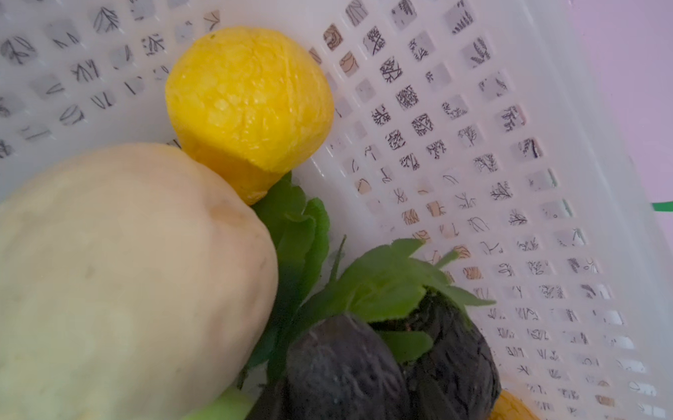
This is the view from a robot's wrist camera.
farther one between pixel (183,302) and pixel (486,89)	Pixel (486,89).
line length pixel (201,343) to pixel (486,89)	100mm.
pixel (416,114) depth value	118mm.
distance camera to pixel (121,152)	82mm.
